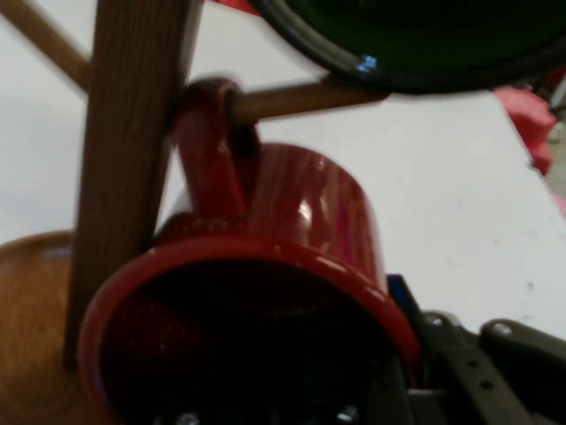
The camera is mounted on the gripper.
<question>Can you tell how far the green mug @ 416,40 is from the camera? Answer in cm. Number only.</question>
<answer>10.7</answer>
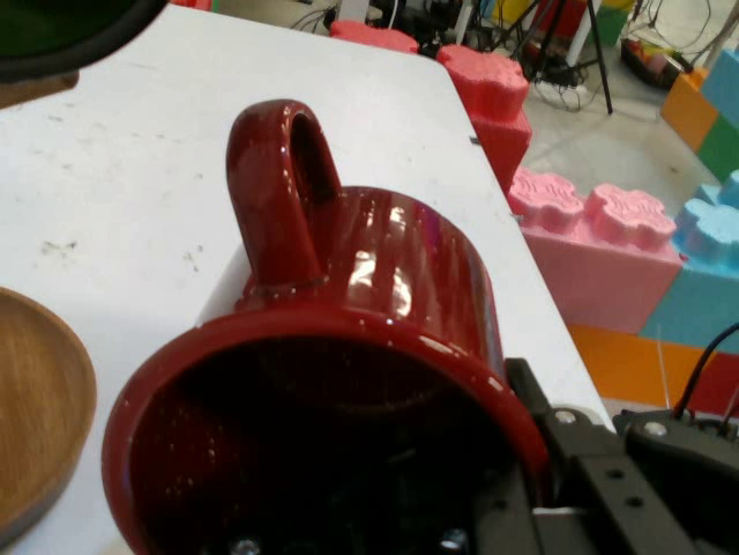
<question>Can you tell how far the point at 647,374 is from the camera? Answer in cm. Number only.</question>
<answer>123.4</answer>
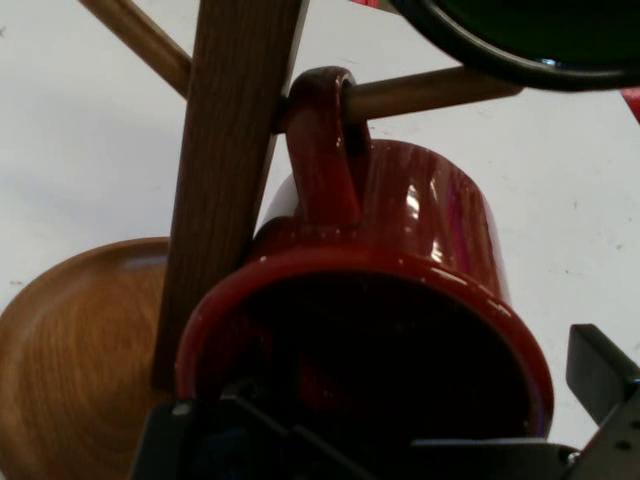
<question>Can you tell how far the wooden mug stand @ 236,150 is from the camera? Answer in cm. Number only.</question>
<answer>16.4</answer>
